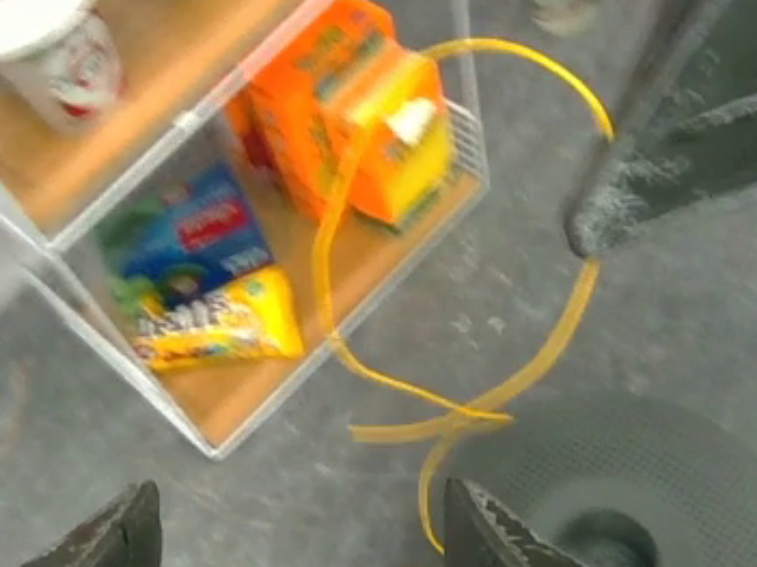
Operator: In this wrist-cam shot, is the perforated spool on the left or the right side of the fingers?
Robot: Right.
Operator: i need the depth for the perforated spool
A rough figure will do.
Robot: I'd estimate 46 cm.
